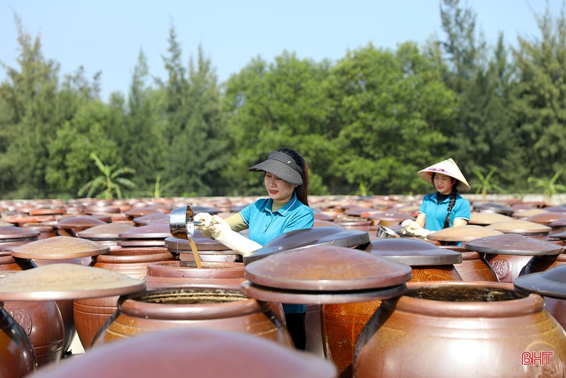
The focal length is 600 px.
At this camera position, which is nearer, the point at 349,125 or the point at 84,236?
the point at 84,236

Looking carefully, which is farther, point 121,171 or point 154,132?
point 154,132

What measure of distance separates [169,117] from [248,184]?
6.68 m

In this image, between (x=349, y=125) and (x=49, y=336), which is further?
(x=349, y=125)

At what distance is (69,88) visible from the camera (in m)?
37.9

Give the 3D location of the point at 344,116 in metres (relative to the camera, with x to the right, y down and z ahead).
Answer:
(3.73, -4.43, 36.34)

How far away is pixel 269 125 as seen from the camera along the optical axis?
37188 mm

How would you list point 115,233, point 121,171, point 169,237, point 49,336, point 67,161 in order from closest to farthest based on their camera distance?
point 49,336, point 169,237, point 115,233, point 121,171, point 67,161

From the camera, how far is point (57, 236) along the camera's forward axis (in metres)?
4.18

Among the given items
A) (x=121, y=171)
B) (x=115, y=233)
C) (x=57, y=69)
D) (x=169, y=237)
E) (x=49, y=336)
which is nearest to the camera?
(x=49, y=336)

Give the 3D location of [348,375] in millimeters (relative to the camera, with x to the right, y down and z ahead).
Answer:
(375, 1069, 3424)

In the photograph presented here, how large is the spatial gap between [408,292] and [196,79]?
37.0m

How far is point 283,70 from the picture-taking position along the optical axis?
37500 mm

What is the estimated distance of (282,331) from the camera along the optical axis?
2566 millimetres

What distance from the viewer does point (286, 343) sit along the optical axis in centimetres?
256

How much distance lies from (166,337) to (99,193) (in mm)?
32420

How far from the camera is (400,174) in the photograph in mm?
34531

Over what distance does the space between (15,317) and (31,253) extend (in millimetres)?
666

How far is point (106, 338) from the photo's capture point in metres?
2.40

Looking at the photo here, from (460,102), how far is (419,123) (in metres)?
4.10

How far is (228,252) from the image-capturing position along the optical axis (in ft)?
14.0

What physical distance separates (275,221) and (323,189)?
31.3 meters

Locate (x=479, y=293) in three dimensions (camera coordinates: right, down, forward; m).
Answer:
(0.94, 0.50, 2.86)
